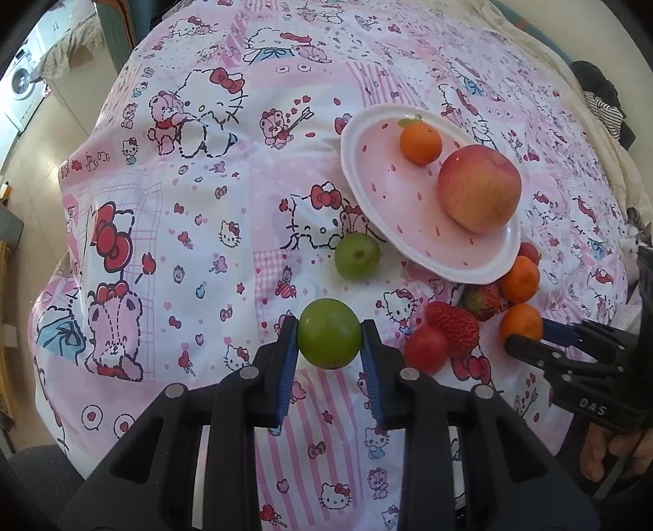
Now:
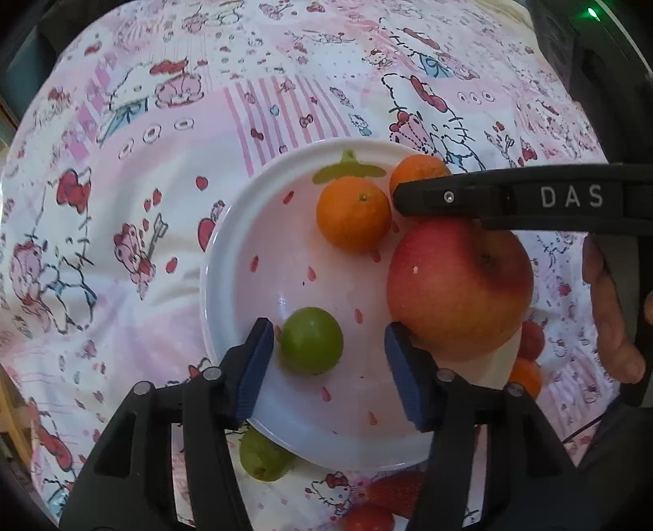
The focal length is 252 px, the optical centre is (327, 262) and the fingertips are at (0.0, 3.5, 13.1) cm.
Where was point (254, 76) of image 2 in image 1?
[363, 61]
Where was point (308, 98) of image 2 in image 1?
[396, 83]
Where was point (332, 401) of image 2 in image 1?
[403, 234]
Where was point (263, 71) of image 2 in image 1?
[367, 61]
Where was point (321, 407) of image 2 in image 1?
[397, 233]
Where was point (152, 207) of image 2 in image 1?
[301, 103]
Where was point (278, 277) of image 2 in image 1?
[375, 162]
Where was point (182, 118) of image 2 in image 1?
[322, 68]
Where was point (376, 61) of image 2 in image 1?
[435, 75]
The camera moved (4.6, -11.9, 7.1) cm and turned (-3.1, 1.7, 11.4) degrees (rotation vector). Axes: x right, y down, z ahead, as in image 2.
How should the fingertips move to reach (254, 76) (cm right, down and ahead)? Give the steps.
Match in image 1: (363, 61)
Lens distortion: too large to triangulate
Depth by eye: about 15.9 cm
Right of the camera: about -6.0 cm
Down from the camera: about -15.2 cm
From the fingertips = (right, down, depth) - fingertips = (-6.0, -15.2, 15.9) - (0.0, 3.5, 13.1) = (-6.0, -18.7, 2.8) cm
Is that point where the fingertips would close? no
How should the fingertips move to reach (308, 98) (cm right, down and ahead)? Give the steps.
Match in image 1: (396, 83)
Lens distortion: too large to triangulate
Depth by eye: about 16.4 cm
Right of the camera: about -1.5 cm
Down from the camera: about -12.6 cm
From the fingertips = (right, down, depth) - fingertips = (-1.5, -12.6, 16.4) - (0.0, 3.5, 13.1) = (-1.5, -16.1, 3.3) cm
Is that point where the fingertips would close? no
